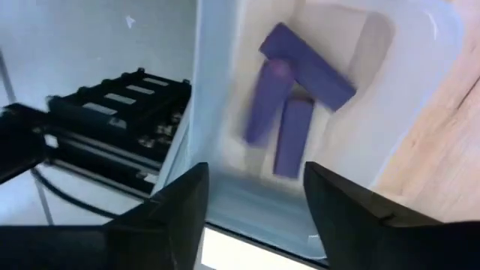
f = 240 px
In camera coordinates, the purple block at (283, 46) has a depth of 179mm.
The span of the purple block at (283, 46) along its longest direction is 76mm.
